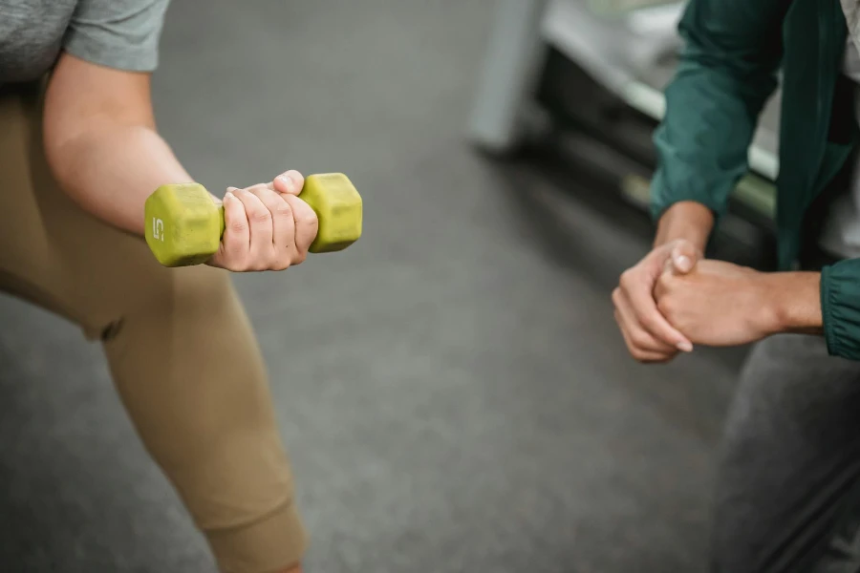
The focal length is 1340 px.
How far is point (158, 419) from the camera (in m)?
1.459
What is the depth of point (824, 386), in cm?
148.4
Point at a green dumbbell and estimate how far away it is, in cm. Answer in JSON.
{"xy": [204, 219], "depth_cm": 116.0}
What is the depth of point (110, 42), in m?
1.349
